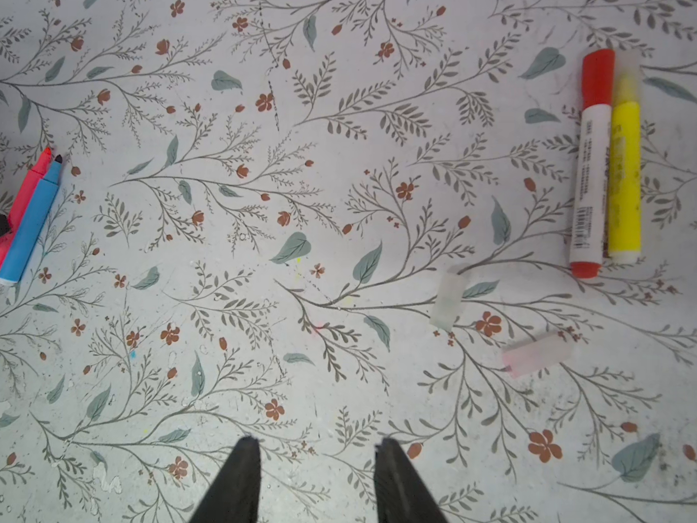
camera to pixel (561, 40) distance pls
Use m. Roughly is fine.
about 0.27 m
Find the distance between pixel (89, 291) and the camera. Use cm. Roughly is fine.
about 28 cm
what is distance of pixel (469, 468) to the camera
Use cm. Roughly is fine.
about 23 cm
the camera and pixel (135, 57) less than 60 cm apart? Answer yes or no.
yes
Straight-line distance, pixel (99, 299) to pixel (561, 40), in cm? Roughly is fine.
about 42 cm
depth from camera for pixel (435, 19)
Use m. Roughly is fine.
about 0.28 m
